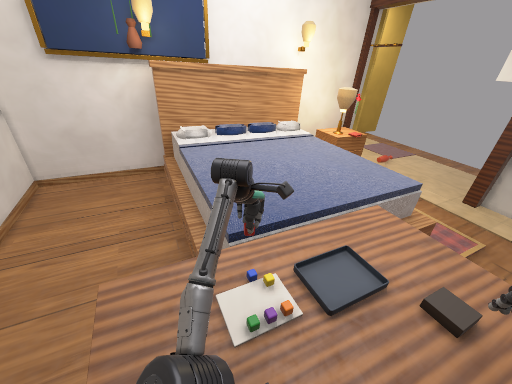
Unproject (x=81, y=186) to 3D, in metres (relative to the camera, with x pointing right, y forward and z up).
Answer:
(-2.052, 2.678, 0.065)

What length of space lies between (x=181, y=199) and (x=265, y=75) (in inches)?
76.62

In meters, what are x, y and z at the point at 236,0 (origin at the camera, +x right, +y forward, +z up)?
(-0.225, 2.622, 2.205)

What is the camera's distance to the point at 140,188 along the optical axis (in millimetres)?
2712

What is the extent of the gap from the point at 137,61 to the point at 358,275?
9.602 ft

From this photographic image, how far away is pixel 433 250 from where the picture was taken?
2.880ft

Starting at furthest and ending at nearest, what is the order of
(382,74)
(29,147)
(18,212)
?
(382,74) → (29,147) → (18,212)

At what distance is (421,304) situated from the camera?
656mm

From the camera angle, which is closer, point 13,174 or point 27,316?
point 27,316

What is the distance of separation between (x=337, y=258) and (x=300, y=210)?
603 millimetres

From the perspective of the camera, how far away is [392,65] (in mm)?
5201

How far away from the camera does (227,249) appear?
0.822 meters

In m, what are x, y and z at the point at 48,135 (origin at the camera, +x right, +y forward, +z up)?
(-2.230, 2.447, 0.607)

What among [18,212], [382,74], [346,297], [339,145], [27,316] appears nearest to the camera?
[346,297]

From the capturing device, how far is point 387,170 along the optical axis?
6.699 feet

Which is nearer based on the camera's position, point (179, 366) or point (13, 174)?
point (179, 366)

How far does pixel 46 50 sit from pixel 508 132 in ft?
15.098

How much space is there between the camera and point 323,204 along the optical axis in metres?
1.474

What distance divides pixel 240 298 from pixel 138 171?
9.380 feet

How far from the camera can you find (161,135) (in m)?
2.943

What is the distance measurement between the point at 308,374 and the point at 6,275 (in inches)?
84.21

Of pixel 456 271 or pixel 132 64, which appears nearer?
pixel 456 271

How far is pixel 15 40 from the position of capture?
2040 millimetres
